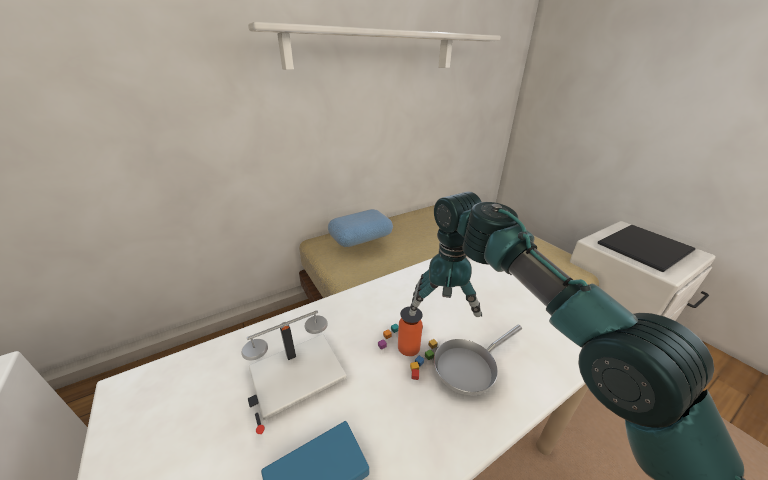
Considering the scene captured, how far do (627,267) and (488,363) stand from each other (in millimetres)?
1332

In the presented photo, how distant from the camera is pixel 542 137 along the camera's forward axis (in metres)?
2.704

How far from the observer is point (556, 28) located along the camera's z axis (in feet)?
7.819

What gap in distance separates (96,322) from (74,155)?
3.222 feet

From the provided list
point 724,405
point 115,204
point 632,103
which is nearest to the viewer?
point 115,204

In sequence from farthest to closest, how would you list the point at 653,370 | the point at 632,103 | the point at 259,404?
the point at 632,103 > the point at 259,404 > the point at 653,370

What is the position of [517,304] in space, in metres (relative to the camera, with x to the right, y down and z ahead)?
(0.557, 0.269, 1.280)

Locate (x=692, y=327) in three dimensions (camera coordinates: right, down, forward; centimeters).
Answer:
(215.6, 61.1, 214.6)

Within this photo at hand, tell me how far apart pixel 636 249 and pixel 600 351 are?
1.938 m

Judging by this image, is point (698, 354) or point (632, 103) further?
point (632, 103)

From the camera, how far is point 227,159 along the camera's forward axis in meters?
1.781

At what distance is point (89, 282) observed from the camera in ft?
5.560

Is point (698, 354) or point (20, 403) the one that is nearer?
point (698, 354)

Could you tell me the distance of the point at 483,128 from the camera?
2745 mm

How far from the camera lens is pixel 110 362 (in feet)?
6.098

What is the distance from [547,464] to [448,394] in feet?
3.188

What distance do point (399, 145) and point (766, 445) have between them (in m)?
2.650

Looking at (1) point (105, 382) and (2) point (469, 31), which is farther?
(2) point (469, 31)

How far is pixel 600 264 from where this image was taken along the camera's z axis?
1907 millimetres

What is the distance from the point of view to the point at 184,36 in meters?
1.453

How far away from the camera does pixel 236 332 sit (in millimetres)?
1137

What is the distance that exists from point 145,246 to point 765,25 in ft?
11.486

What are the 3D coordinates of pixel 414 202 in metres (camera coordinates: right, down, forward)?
(0.269, -0.331, 2.707)
